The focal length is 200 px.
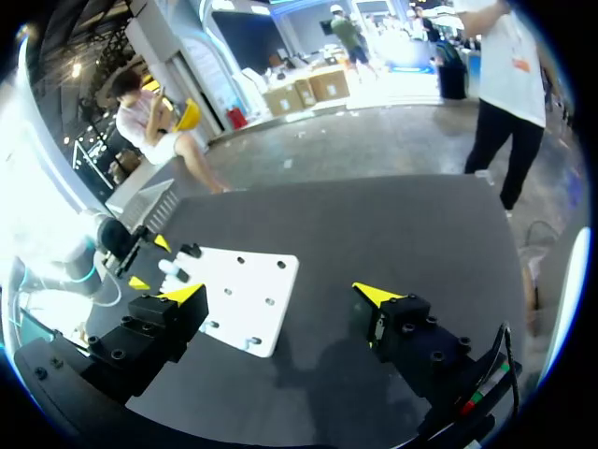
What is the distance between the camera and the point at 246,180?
79.53 inches

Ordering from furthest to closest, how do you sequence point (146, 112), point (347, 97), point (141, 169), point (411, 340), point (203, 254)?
point (347, 97), point (141, 169), point (146, 112), point (203, 254), point (411, 340)

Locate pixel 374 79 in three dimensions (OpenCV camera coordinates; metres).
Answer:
(1.472, -2.345, 2.508)

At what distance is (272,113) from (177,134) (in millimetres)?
2129

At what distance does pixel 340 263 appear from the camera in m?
0.270

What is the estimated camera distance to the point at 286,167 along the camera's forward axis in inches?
74.63

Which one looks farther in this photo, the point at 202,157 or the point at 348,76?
the point at 348,76

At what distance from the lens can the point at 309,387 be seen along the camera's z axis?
0.555ft

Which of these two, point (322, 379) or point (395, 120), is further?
point (395, 120)

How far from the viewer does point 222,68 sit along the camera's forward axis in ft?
8.238

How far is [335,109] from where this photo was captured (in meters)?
2.361

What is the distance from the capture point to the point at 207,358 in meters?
0.233

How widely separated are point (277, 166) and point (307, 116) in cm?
119.7

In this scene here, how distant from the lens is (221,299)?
0.295 metres

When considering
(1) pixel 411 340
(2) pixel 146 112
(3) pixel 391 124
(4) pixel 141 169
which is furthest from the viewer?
(3) pixel 391 124

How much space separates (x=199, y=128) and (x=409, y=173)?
3.130 m

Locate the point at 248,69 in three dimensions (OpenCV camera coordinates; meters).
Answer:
(-0.660, -2.506, 2.600)

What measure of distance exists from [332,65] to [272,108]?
52.97 inches

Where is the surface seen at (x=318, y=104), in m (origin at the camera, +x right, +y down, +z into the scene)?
(0.457, -1.688, 2.561)

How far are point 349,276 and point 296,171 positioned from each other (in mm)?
1613

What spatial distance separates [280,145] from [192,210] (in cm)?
195.9

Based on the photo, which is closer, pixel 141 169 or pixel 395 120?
pixel 141 169

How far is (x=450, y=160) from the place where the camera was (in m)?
1.146
